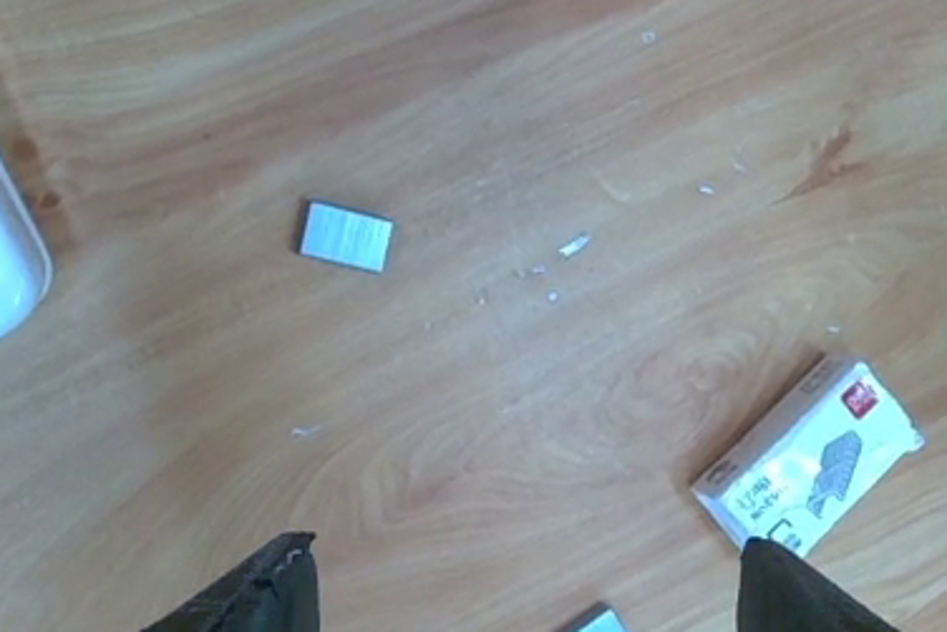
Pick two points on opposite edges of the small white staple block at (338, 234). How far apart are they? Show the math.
Real span ≈ 1.8 cm
Opposite edges: (306, 226), (386, 247)
Apparent span = √((386 - 306)² + (247 - 226)²) = 83 px
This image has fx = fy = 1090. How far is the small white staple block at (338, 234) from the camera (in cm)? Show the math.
Distance = focal length × real span / apparent span = 1090 × 1.8 / 83 = 23.6 cm
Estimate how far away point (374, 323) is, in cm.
25.8
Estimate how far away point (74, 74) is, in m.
0.23
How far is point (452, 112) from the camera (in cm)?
25.5
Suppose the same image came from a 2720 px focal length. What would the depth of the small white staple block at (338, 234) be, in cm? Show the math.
Distance = focal length × real span / apparent span = 2720 × 1.8 / 83 = 59.0 cm
